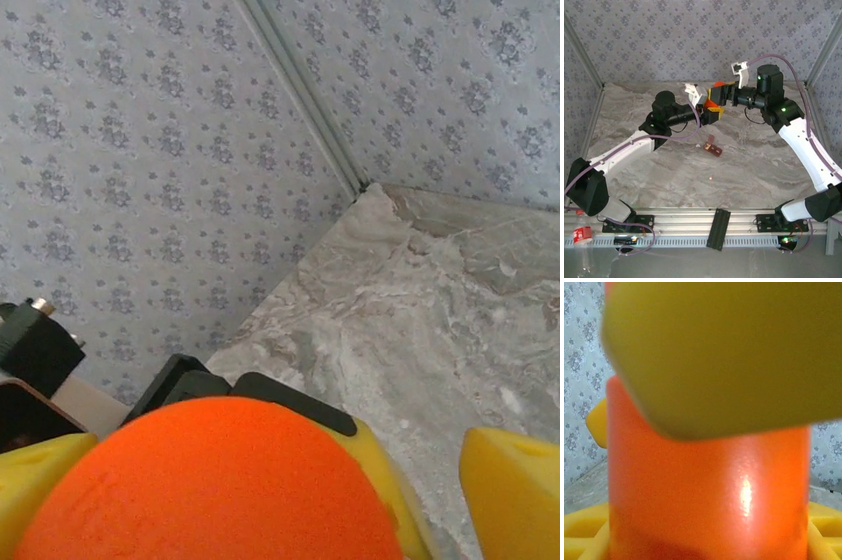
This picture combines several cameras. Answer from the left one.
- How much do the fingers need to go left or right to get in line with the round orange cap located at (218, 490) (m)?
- 0.008m left
